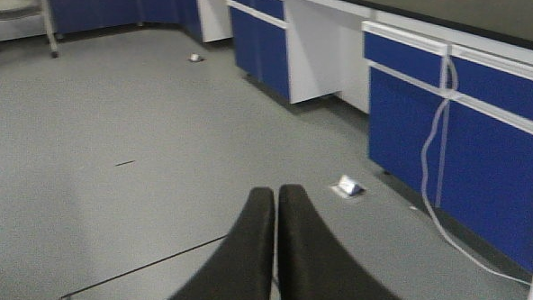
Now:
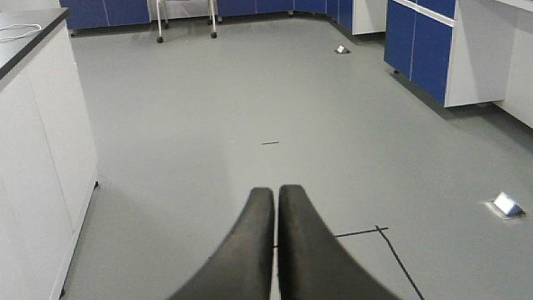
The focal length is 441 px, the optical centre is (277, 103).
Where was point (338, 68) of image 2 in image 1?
[193, 76]
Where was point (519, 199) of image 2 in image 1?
[359, 178]
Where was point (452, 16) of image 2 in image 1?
[284, 19]
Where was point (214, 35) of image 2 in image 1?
[55, 55]
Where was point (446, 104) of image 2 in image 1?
[292, 101]
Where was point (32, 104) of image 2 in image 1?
out of view
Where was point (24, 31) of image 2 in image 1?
out of view
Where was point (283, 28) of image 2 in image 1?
[132, 41]
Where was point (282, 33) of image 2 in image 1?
[131, 47]
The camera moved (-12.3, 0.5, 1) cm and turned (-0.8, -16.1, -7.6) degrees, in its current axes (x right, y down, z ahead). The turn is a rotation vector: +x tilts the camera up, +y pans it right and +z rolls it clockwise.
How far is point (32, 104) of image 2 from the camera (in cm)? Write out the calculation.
Same point in image 1: out of view, so can't triangulate
Depth by eye ~ 128.8 cm
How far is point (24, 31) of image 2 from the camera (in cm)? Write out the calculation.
Same point in image 1: out of view, so can't triangulate
Depth by eye ~ 138.3 cm
